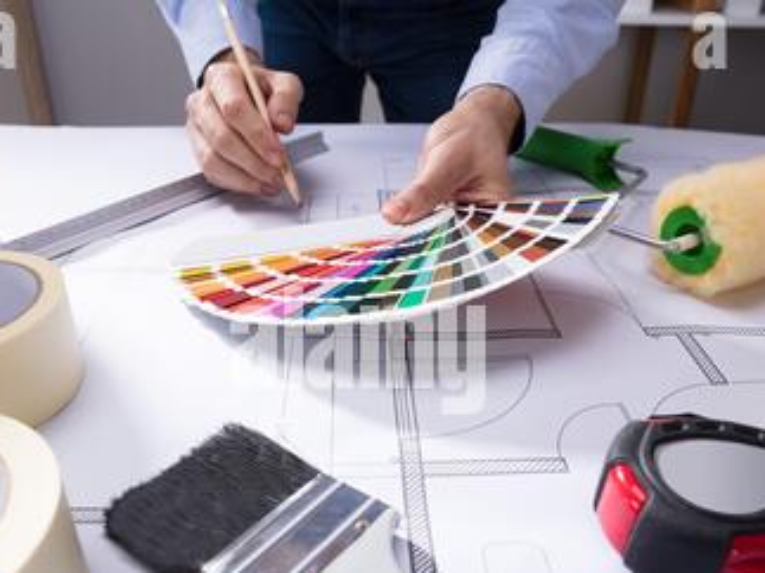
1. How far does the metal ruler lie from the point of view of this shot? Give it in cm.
approximately 65.0 centimetres
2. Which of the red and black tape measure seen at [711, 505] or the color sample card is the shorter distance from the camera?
the red and black tape measure
